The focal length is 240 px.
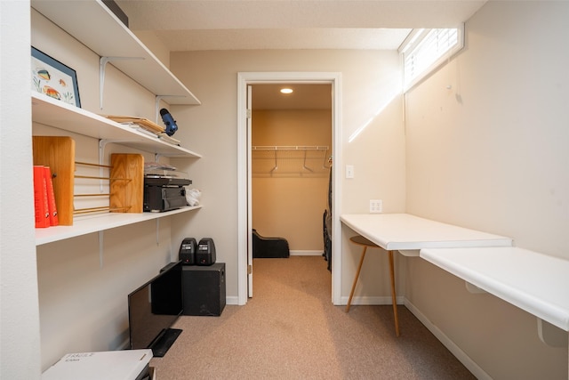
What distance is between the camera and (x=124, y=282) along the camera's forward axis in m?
1.55

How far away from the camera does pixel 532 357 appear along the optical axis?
1.05 meters

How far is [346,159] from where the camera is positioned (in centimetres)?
218

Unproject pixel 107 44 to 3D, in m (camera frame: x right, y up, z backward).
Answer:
(-0.91, 0.75, -1.26)

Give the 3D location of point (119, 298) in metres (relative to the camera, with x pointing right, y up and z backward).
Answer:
(-1.01, -0.67, -1.50)

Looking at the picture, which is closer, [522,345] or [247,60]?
[522,345]

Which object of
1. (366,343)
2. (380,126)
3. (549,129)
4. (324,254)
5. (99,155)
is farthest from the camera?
(324,254)

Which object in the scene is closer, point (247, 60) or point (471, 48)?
point (471, 48)

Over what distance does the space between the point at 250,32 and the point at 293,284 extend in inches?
94.9

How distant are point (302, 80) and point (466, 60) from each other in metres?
1.19

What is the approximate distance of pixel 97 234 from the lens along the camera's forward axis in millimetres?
1313

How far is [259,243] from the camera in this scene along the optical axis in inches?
145

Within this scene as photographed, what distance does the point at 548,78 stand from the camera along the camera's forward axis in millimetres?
1002

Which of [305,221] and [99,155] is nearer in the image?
[99,155]

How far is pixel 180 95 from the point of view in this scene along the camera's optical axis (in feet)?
6.55

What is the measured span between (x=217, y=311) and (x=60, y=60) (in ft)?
6.16

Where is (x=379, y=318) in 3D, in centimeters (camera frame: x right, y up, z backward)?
(76, -103, -198)

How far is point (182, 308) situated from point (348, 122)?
83.3 inches

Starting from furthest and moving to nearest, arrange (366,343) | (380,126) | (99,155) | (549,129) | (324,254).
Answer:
(324,254) > (380,126) > (366,343) > (99,155) > (549,129)

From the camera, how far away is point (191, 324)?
1.89 metres

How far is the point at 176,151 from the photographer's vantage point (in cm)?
191

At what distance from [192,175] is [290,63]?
1.33m

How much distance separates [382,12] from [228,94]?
1.35 m
